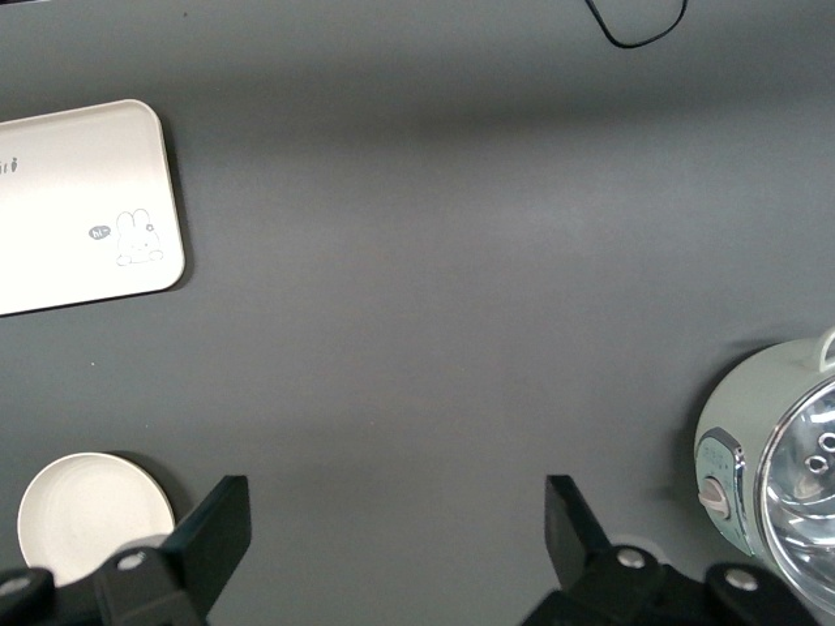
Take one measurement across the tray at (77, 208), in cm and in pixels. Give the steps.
Real size ~ 22.7 cm
Edges: (66, 111), (95, 302)
Size in pixels = sqrt((95 - 66)**2 + (302 - 111)**2) = 193 px
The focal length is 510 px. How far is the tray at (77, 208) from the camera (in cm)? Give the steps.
Distance = focal length * real size / size in pixels = 510 * 22.7 / 193 = 60.0 cm
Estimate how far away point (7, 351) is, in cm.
62.5
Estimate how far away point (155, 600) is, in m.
0.092
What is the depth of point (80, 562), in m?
0.632
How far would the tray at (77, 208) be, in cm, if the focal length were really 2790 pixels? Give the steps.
Distance = focal length * real size / size in pixels = 2790 * 22.7 / 193 = 328.2 cm
